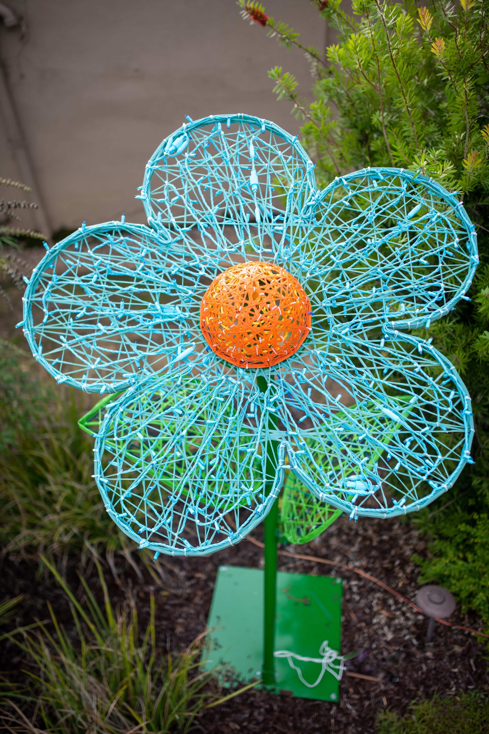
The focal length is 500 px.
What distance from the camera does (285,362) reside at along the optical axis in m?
0.98

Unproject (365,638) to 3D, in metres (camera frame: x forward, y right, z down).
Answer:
(1.74, 0.42, 0.94)

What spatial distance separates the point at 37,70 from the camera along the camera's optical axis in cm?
357

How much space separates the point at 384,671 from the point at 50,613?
125cm

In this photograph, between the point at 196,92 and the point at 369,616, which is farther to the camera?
the point at 196,92

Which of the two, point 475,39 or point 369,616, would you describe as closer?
point 475,39

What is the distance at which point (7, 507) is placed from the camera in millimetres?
2127

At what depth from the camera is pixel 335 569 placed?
1.95 meters

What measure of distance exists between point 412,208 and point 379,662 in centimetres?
144

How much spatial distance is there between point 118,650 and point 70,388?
1.28 meters

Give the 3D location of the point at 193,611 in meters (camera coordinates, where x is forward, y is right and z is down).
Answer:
(1.90, -0.19, 0.93)

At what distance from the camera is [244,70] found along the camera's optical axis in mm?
3223

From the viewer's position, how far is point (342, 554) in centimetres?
199

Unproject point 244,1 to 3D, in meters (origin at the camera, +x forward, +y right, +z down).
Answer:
(1.20, 0.00, -0.88)

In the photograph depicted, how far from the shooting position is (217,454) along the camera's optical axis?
915mm

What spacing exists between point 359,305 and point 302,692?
133 cm

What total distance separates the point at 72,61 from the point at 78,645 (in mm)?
3599

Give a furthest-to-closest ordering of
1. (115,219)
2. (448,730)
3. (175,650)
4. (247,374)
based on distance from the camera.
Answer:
1. (115,219)
2. (175,650)
3. (448,730)
4. (247,374)

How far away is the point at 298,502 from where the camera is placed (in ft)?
4.64

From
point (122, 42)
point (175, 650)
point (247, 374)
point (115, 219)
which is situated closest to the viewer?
point (247, 374)

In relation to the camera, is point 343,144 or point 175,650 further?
point 175,650

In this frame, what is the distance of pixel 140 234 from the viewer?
3.51 feet

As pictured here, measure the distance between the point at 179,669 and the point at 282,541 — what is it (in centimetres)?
57
